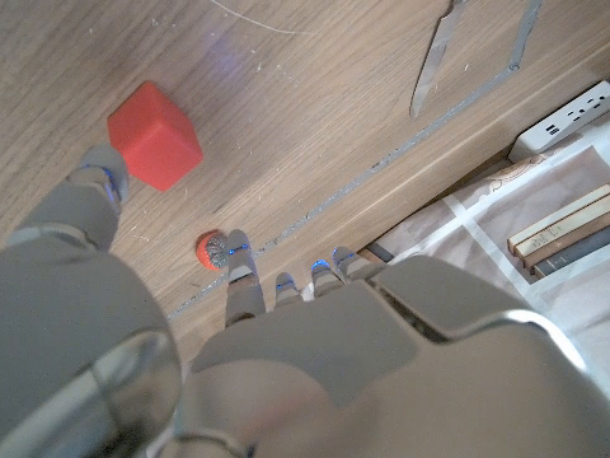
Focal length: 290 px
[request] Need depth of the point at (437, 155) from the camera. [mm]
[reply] ~447 millimeters
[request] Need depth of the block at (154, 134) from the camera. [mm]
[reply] ~162 millimeters
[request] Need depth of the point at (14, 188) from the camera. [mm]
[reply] ~183 millimeters
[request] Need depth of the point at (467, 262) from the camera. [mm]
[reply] ~531 millimeters
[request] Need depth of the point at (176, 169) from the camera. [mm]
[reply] ~187 millimeters
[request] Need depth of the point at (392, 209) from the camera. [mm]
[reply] ~525 millimeters
